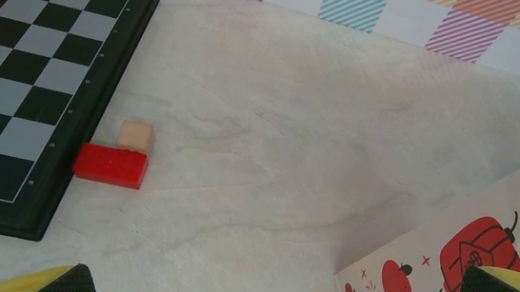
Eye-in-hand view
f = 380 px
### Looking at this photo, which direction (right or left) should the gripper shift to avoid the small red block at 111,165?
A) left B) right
B

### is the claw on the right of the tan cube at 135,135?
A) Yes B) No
A

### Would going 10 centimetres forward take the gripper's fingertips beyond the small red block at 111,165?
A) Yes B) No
B

